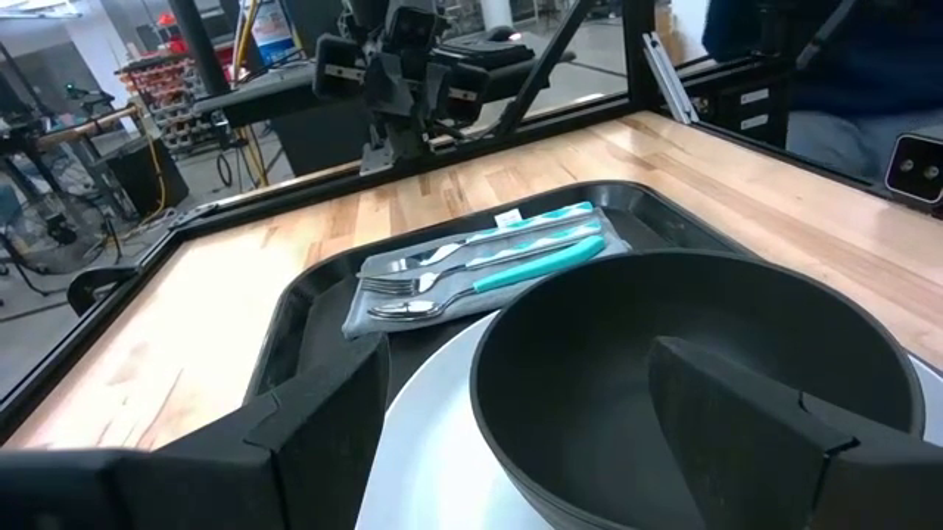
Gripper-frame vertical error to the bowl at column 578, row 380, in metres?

down: 0.082

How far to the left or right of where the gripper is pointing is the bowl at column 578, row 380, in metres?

right: 0.042

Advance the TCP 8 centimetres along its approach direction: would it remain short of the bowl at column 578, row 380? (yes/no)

Yes

